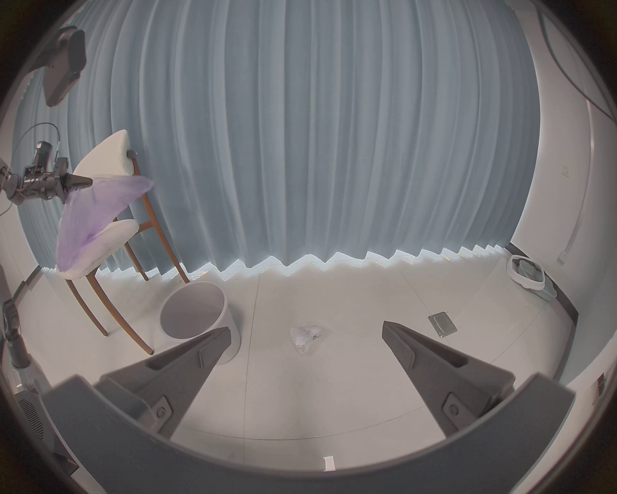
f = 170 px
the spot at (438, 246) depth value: 870 millimetres
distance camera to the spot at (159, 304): 659 millimetres
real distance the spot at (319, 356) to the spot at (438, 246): 934 millimetres
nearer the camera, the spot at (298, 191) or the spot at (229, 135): the spot at (229, 135)
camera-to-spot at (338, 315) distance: 630 millimetres
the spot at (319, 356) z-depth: 500 millimetres
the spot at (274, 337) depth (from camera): 565 millimetres
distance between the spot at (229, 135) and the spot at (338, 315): 803 millimetres
